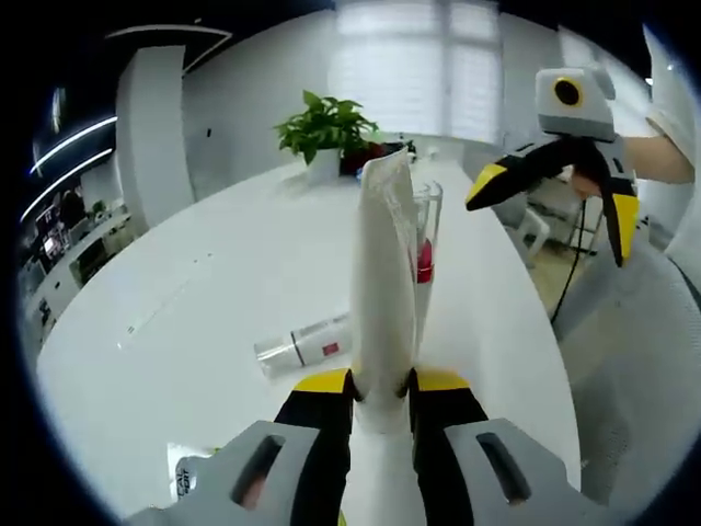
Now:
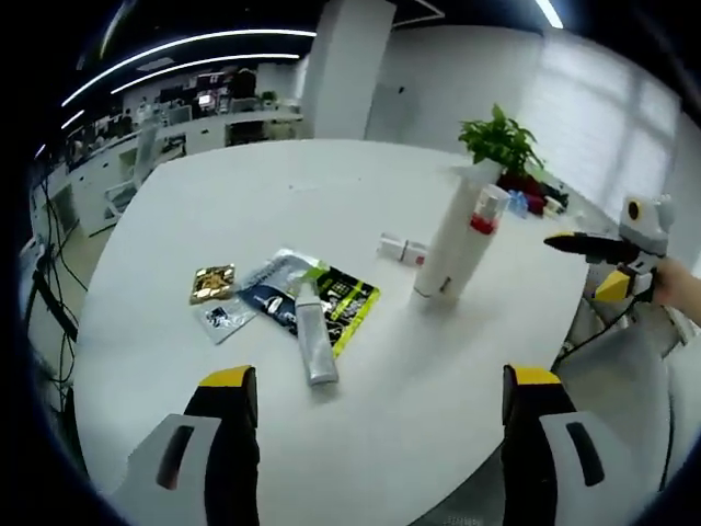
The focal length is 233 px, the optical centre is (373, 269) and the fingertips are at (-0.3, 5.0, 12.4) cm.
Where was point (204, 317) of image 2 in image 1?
out of view
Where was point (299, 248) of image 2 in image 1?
[182, 437]
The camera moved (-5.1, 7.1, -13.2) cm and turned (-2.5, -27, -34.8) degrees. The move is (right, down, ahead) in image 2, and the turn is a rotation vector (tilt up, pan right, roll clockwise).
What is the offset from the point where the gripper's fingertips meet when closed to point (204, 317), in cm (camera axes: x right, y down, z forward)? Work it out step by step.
In image 1: out of view, so can't triangulate
Estimated depth ~ 21.4 cm
Right of the camera ~ -19.8 cm
Down from the camera ~ 5.5 cm
From the fingertips = (right, down, depth) - fingertips = (-19.8, 5.5, 21.4) - (-0.3, 5.0, 12.4) = (-19.5, 0.5, 9.0) cm
Between the fingers? no
